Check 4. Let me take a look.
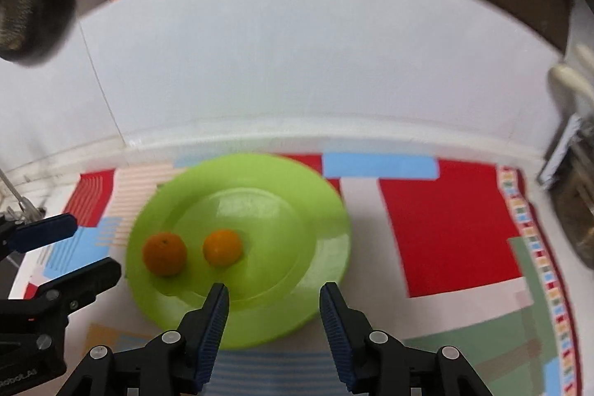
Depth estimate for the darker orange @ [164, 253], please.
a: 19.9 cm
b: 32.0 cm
a
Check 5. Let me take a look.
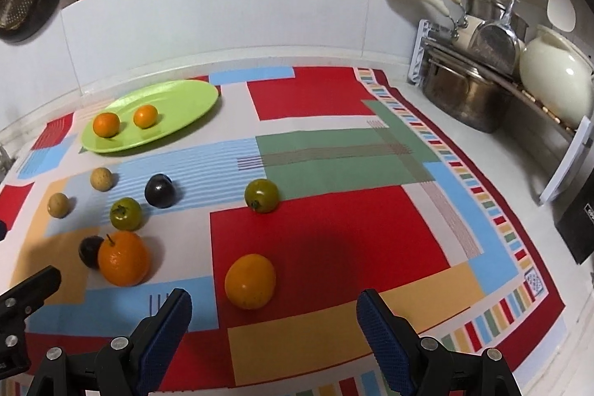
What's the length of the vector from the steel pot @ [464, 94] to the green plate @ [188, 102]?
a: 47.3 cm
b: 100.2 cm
a
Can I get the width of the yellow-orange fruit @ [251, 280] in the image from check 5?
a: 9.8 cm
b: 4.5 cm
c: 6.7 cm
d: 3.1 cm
d
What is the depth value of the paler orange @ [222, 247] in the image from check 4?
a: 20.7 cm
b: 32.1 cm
a
